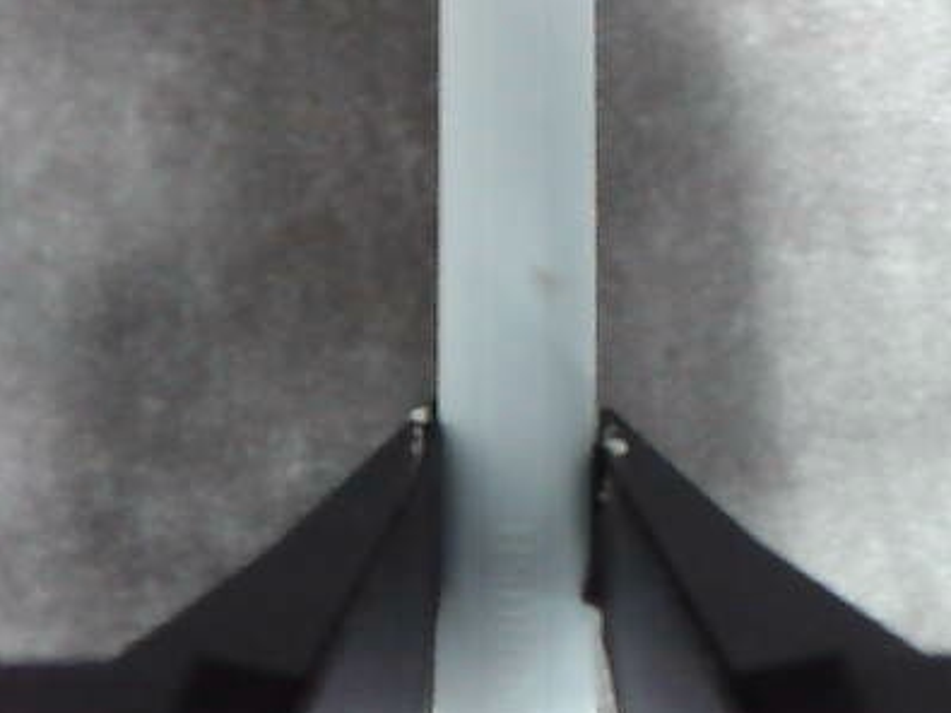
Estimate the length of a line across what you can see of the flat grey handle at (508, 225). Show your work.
True span ~ 1.7 cm
Edge pixels: (439, 225), (596, 226)
Span in pixels = sqrt((596 - 439)**2 + (226 - 225)**2) = 157 px
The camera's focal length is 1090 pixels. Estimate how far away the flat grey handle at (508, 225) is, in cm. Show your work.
Distance from the camera = focal length * true span / span in pixels = 1090 * 1.7 / 157 = 11.8 cm
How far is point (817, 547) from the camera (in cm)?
15.1
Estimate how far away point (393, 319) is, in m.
0.146
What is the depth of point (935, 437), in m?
0.157
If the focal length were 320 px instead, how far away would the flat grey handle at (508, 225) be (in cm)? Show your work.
Distance from the camera = focal length * true span / span in pixels = 320 * 1.7 / 157 = 3.5 cm
